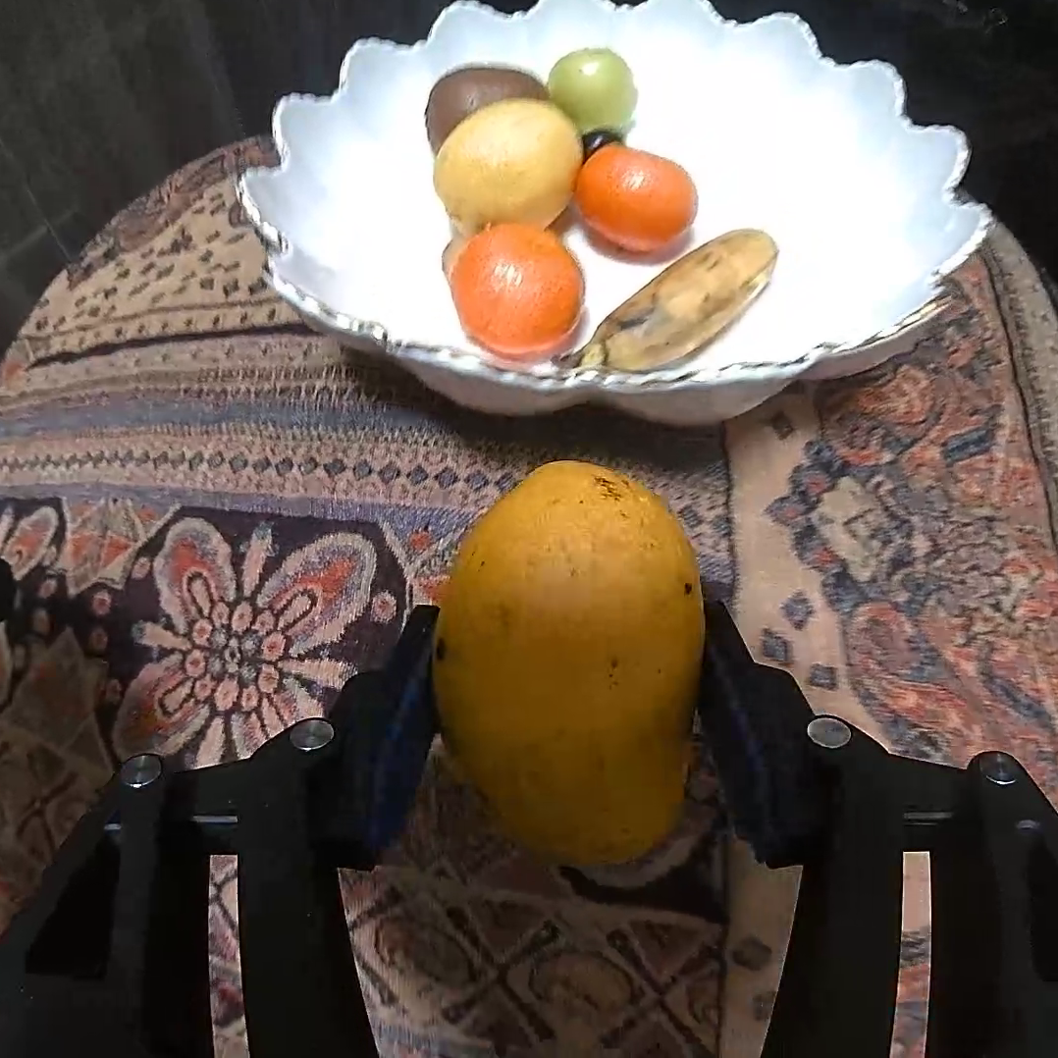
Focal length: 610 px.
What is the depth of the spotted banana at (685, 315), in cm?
19.9
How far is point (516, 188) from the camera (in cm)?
20.5
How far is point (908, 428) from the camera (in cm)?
19.5
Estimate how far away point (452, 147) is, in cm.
20.6
